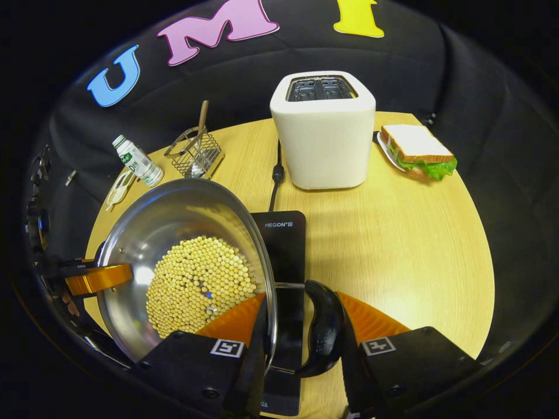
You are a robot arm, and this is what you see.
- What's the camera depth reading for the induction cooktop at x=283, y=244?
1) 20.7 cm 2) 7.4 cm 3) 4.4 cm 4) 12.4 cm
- 1
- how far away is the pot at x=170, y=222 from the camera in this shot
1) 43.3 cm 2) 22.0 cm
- 2
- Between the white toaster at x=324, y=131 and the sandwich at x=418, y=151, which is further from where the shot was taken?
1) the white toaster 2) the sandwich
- 2
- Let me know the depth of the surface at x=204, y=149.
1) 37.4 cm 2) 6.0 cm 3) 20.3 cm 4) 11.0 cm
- 1
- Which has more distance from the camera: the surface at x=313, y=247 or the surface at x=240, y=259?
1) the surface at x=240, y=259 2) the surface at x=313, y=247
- 2
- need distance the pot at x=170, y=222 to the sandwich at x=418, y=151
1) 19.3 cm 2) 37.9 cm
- 2
